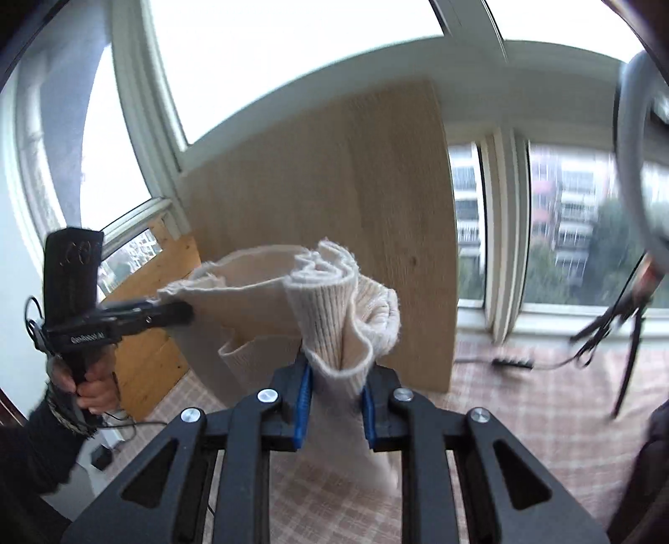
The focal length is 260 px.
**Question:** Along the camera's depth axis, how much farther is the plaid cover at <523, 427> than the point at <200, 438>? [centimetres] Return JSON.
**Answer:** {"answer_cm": 17.4}

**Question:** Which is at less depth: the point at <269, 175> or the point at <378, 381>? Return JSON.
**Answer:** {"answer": "point at <378, 381>"}

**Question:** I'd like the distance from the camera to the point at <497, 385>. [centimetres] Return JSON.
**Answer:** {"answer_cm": 30.6}

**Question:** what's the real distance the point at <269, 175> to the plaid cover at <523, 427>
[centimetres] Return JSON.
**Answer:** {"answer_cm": 50.4}

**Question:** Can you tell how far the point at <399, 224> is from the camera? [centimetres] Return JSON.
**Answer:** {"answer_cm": 28.3}

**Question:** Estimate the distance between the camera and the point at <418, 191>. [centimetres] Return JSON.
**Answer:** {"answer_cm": 25.5}

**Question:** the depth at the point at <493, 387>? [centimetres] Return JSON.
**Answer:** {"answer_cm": 30.6}

